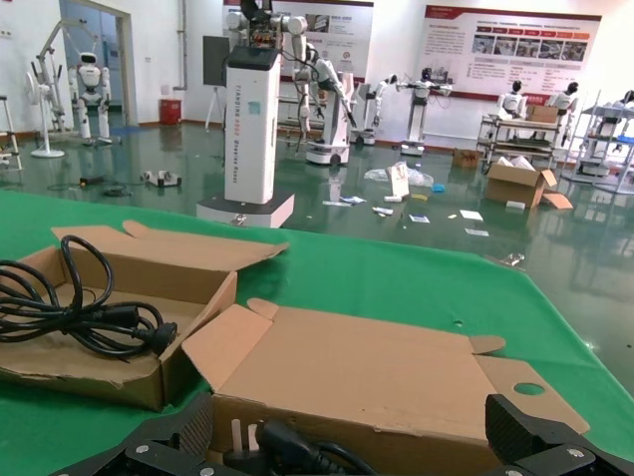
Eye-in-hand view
<question>What depth does the camera see the spot at pixel (x=510, y=31) at?</question>
<answer>The spot at pixel (x=510, y=31) lies at roughly 6.00 meters from the camera.</answer>
<question>Give the depth of the spot at pixel (x=592, y=299) relative to the camera.</question>
<answer>The spot at pixel (x=592, y=299) has a depth from the camera of 2.35 meters.</answer>
<question>I'd like the distance from the camera to the spot at pixel (x=431, y=112).</question>
<answer>Measured from the camera, the spot at pixel (x=431, y=112) is 6.60 meters away.</answer>
<question>Which is the closer of the two, the spot at pixel (x=459, y=75) or the spot at pixel (x=242, y=376)?</question>
<answer>When the spot at pixel (x=459, y=75) and the spot at pixel (x=242, y=376) are compared by distance to the camera, the closer is the spot at pixel (x=242, y=376).</answer>
<question>Estimate how far from the lens the spot at pixel (x=259, y=279) is.</question>
<answer>The camera depth at the spot at pixel (x=259, y=279) is 0.58 meters.</answer>
<question>Camera distance of the spot at pixel (x=234, y=149)?</question>
<answer>The distance between the lens and the spot at pixel (x=234, y=149) is 2.54 meters.</answer>
